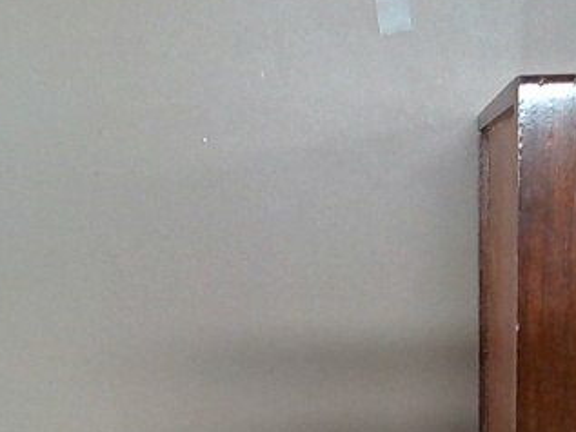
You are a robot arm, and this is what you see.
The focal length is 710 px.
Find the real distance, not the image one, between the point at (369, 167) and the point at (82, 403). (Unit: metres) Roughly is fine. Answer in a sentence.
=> The segment joining the point at (369, 167) and the point at (82, 403) has a length of 0.29 metres.
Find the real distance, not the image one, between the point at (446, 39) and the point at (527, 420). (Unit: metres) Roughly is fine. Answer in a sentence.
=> The segment joining the point at (446, 39) and the point at (527, 420) has a length of 0.30 metres.
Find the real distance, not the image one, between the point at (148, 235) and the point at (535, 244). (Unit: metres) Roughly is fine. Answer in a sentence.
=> The segment joining the point at (148, 235) and the point at (535, 244) has a length of 0.33 metres.
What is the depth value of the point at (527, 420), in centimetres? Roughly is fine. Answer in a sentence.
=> The point at (527, 420) has a depth from the camera of 31 centimetres.
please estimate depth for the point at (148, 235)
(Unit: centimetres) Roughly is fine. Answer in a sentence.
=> The z-distance from the camera to the point at (148, 235) is 56 centimetres.
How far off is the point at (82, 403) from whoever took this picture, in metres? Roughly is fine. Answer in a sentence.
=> The z-distance from the camera to the point at (82, 403) is 0.57 metres.
